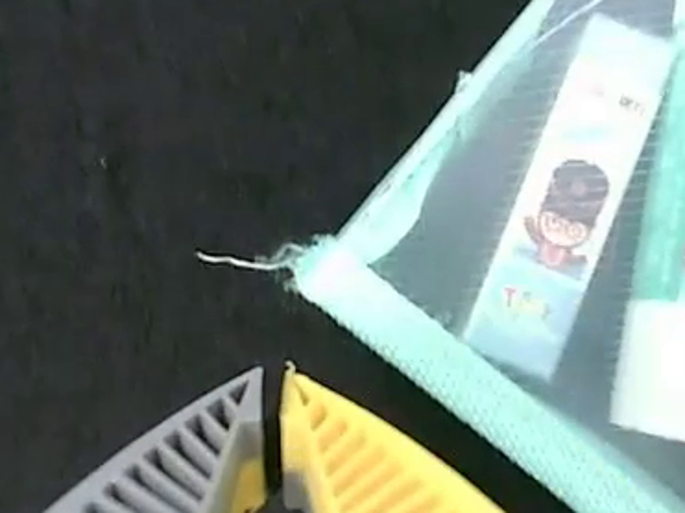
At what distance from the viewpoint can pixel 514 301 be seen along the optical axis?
143mm

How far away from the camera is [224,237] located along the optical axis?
0.523 ft

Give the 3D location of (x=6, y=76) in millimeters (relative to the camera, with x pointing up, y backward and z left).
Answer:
(36, -168, 67)

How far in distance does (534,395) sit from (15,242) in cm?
10.2

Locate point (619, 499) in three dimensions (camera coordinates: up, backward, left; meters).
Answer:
(-0.038, -0.132, -0.043)

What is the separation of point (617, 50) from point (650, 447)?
0.223 ft

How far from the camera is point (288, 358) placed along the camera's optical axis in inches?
6.15

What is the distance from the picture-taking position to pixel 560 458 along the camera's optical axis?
0.133 meters

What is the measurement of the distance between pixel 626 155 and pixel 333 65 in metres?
0.056

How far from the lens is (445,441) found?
152mm

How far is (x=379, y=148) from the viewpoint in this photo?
0.520 ft

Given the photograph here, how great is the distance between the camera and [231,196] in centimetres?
16.0

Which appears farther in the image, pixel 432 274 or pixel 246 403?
pixel 432 274

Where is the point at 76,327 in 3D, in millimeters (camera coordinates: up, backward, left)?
(-14, -160, 51)

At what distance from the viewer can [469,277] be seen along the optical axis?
145 mm

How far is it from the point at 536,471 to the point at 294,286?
54 millimetres

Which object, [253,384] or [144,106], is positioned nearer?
[253,384]

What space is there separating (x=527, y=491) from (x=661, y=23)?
0.085 meters

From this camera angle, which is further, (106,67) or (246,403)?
(106,67)

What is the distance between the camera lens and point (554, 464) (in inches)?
5.25

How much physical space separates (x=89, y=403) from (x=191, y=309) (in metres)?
0.026
